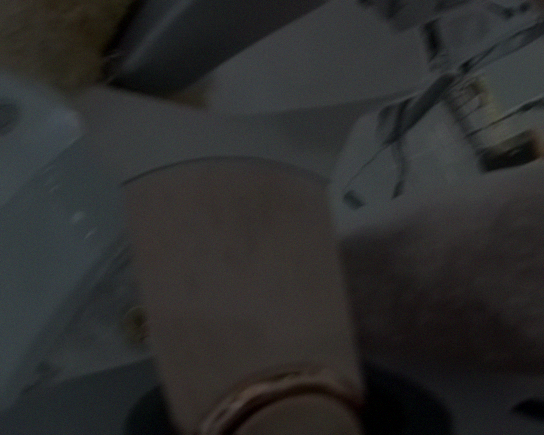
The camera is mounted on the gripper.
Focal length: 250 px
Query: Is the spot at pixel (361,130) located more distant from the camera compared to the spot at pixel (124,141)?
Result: yes
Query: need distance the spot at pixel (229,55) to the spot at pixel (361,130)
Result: 1943 millimetres
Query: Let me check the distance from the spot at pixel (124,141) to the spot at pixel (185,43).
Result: 31 millimetres
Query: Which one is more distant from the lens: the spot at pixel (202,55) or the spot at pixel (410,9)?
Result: the spot at pixel (410,9)
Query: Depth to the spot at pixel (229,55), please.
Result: 65 millimetres
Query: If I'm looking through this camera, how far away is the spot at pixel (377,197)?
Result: 1669 millimetres
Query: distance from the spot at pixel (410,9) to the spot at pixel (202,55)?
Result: 106 millimetres
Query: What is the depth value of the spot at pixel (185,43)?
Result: 55 millimetres
